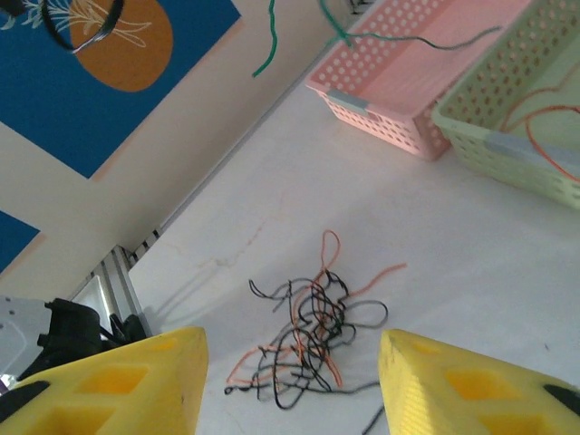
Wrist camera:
1. Is point (279, 253) at less than 800 millimeters from the camera?
yes
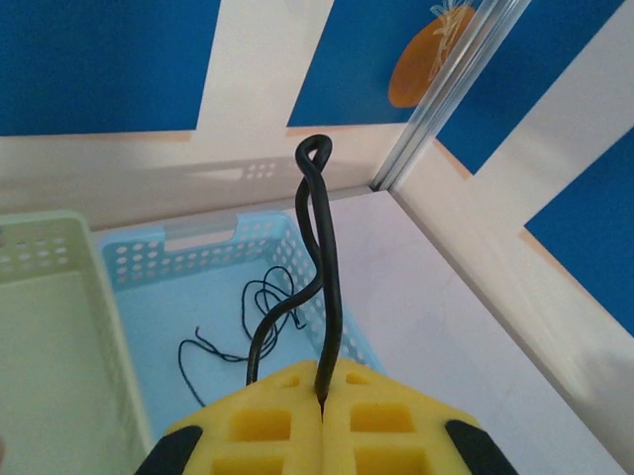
2. Is point (550, 76) at less than 270 millimeters from the camera?
no
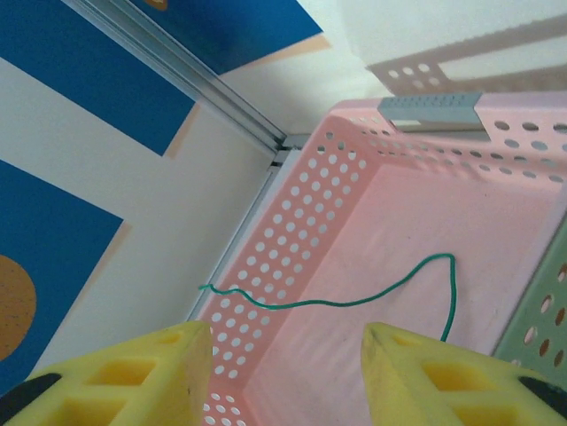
3. Is point (378, 400) at less than 130 millimeters from the camera?
yes
